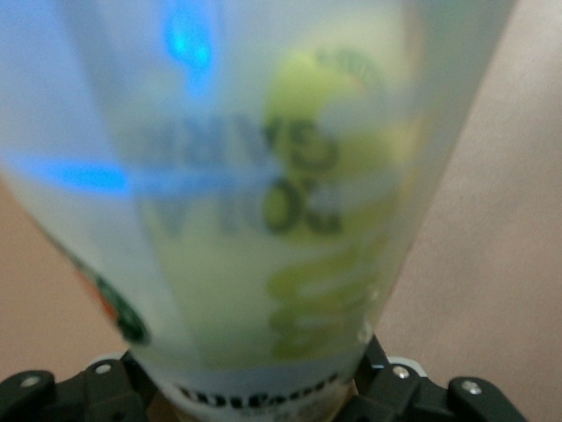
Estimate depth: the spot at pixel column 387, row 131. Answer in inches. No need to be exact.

Roughly 8 in.

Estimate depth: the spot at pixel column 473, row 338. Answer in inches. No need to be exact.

Roughly 7 in.

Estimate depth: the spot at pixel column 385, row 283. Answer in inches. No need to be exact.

Roughly 7 in.

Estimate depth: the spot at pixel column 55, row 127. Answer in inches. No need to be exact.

Roughly 6 in.

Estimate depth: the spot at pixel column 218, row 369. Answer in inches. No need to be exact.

Roughly 4 in.

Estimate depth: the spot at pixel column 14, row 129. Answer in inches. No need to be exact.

Roughly 6 in.

